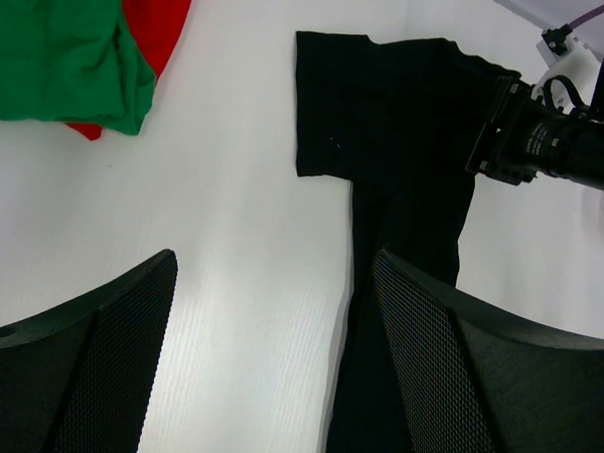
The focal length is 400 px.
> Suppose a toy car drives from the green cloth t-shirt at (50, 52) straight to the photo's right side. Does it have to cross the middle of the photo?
yes
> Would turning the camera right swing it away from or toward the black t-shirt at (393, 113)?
toward
